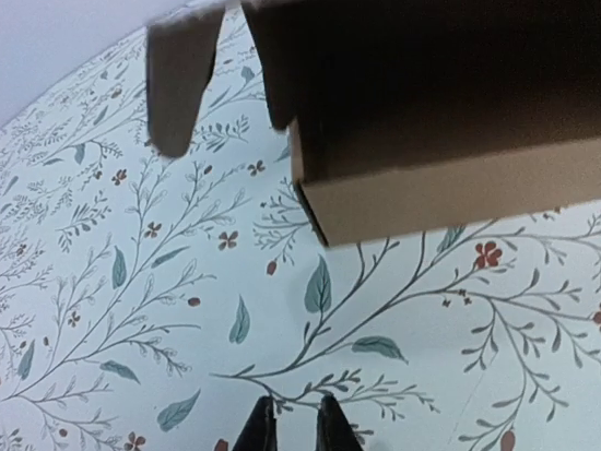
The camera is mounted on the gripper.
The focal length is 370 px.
Seen from the camera, the surface at (x=355, y=313) lies at a depth of 177mm.
Measured from the camera, the surface at (x=579, y=348) is 134mm away.
From the lens, the surface at (x=351, y=337) is about 171mm away.
